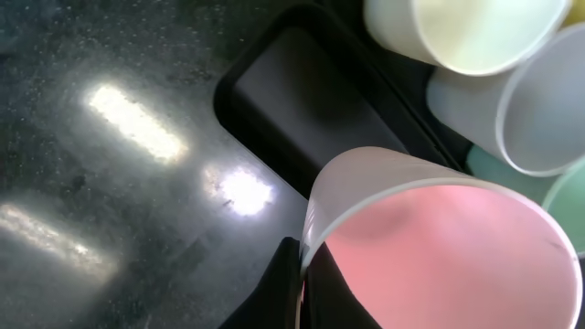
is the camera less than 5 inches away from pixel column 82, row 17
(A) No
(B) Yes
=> (A) No
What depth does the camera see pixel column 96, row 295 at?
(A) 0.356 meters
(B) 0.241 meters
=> (B) 0.241 meters
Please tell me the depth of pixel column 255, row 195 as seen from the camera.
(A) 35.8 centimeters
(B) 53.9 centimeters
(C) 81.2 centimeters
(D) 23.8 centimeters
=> (D) 23.8 centimeters
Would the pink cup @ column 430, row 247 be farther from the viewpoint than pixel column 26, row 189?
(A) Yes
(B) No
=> (B) No
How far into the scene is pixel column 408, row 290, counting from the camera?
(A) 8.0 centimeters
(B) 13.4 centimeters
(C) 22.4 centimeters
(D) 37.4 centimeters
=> (B) 13.4 centimeters
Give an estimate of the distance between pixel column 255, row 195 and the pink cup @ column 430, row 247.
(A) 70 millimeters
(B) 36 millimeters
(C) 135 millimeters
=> (C) 135 millimeters
